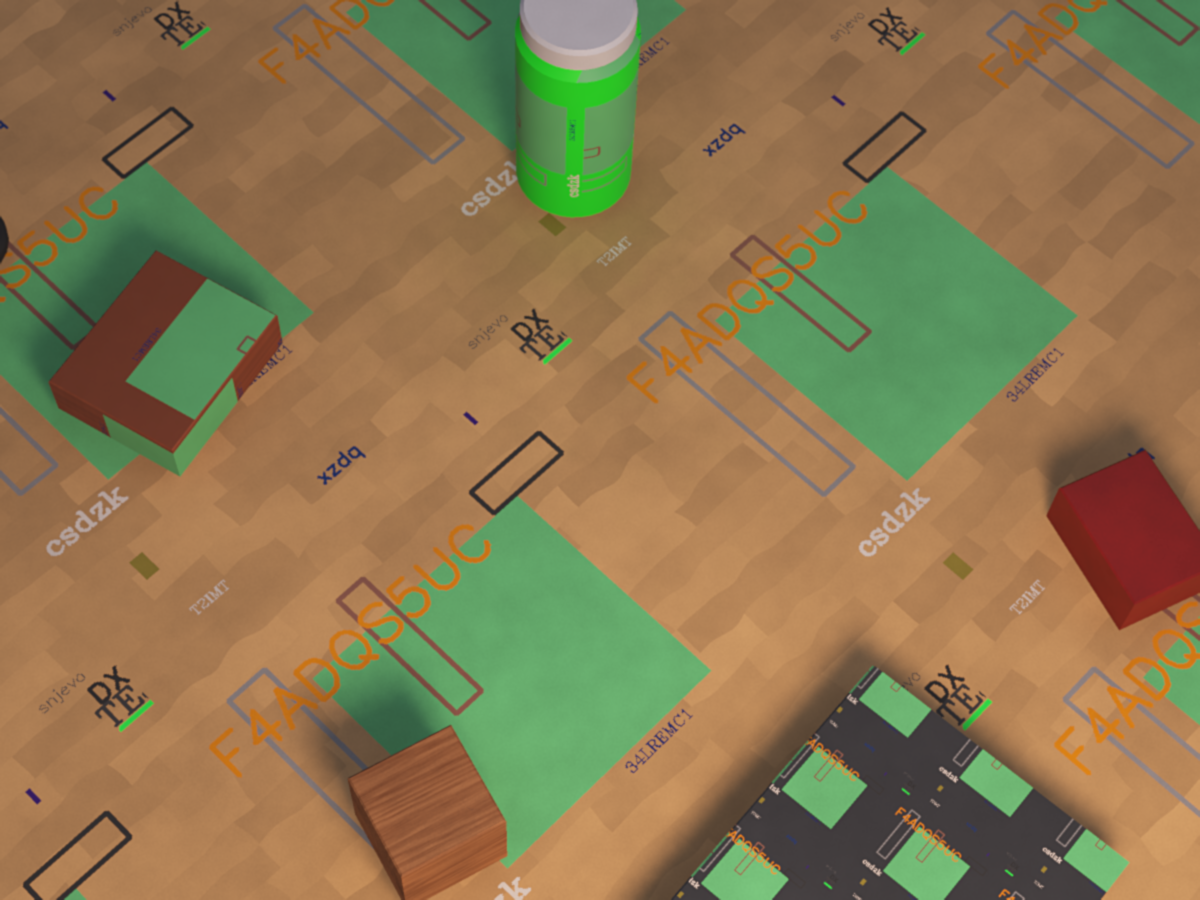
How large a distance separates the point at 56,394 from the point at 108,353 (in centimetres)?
3.4

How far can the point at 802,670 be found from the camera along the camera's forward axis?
43.40 inches

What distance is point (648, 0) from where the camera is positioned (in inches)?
50.85

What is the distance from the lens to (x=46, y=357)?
117.2 cm

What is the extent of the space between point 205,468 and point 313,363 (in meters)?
0.08

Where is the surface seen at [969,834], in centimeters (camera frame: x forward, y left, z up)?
(103.3, -17.0, -17.7)

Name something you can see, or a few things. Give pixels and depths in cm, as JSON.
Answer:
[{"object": "box", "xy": [167, 362], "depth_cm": 113.9}, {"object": "jar", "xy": [575, 102], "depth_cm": 112.3}]

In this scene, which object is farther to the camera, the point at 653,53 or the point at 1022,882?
the point at 653,53

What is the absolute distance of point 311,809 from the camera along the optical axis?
1.06 m

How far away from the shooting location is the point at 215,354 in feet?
3.75

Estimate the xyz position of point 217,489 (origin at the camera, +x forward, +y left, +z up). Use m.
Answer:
(1.139, 0.194, -0.020)

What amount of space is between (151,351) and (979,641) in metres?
0.44

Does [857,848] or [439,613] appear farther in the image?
[439,613]

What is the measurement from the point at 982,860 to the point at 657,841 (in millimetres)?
151

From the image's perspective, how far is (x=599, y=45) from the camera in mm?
1094

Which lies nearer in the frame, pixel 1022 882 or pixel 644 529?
pixel 1022 882

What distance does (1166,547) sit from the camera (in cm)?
110.2

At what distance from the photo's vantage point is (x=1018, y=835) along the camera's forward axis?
103.4cm
